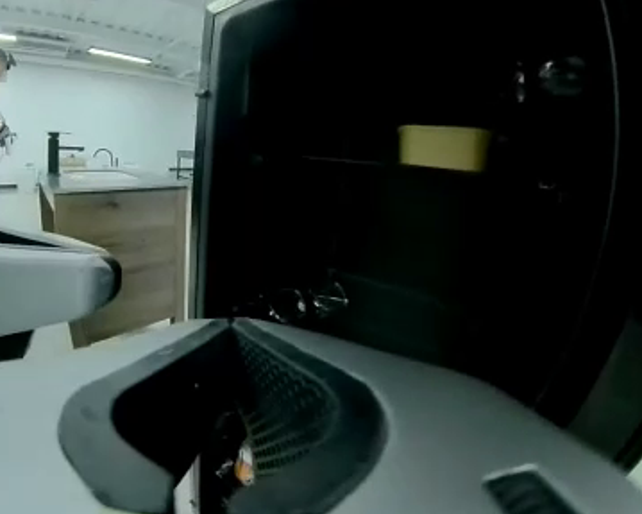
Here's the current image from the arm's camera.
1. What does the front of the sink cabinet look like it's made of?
It looks like wood, or a wood-effect panel.
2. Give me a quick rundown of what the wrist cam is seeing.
The camera looks into a very dark, open compartment with a container on a shelf and some shiny, hard-to-identify items lower down. Grey and black gripper hardware fills the bottom and left edge of the frame. Off to the left is a bright room with a sink unit and ceiling lights.
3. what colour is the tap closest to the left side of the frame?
Black
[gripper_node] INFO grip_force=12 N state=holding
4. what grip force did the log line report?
It reported a grip force of 12 N.
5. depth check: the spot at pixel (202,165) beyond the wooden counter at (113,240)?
No.
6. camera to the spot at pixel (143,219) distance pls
Approximately 0.760 m.
